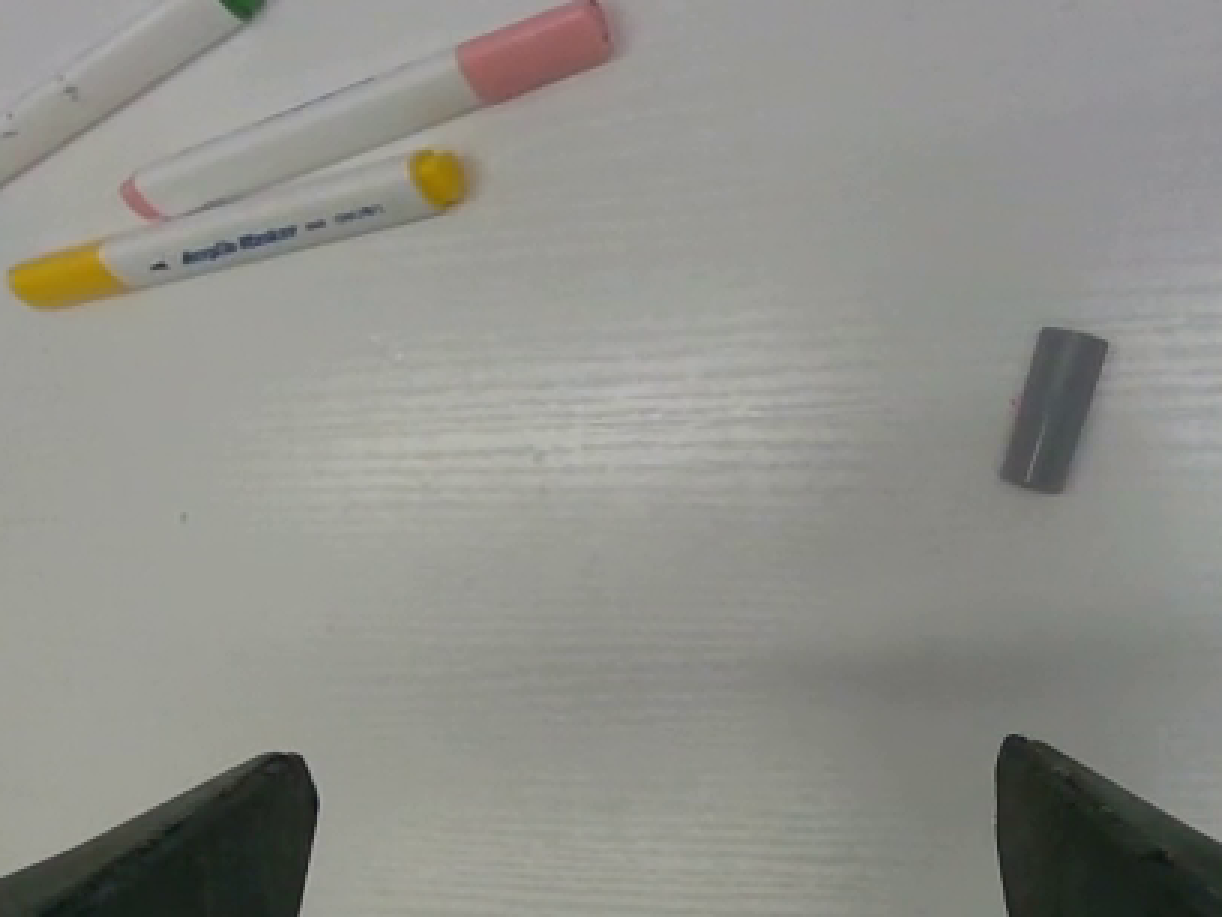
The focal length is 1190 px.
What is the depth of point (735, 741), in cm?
25.7
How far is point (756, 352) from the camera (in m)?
0.24
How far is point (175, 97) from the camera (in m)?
0.28
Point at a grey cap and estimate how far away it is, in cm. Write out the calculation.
Pixel: (1067, 358)
Endpoints: (1028, 485), (1077, 331)
Size in pixels = √((1077 − 1028)² + (485 − 331)²) = 162 px
True size ≈ 3.0 cm
Depth = focal length × true size ÷ size in pixels = 1190 × 3.0 ÷ 162 = 22.0 cm
